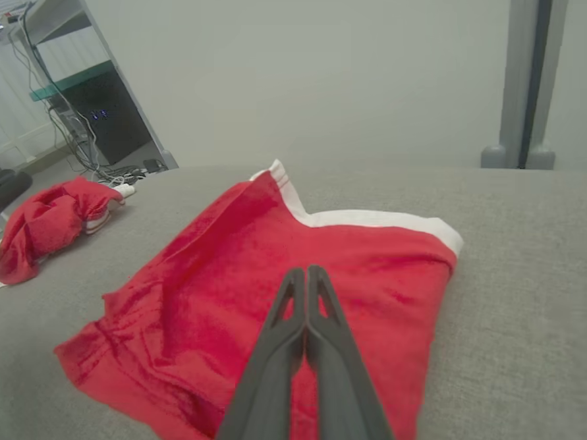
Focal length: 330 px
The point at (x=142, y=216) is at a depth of 16.3 in.
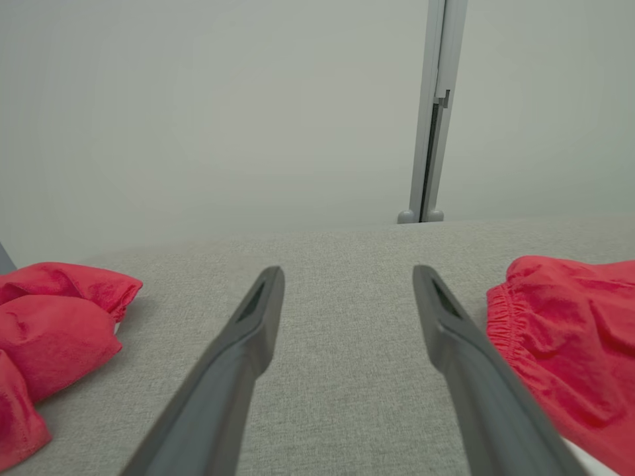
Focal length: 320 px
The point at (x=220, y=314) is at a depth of 11.6 in.
